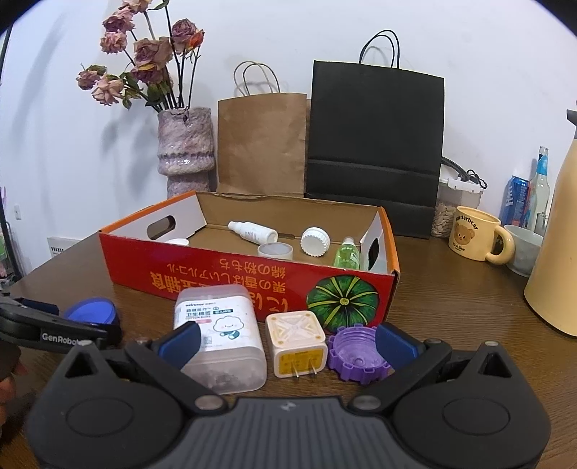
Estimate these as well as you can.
1. Give me the width of the plug at pixel (x=296, y=339), please.
40mm
2. Depth to the purple cap at pixel (x=357, y=355), please.
183mm
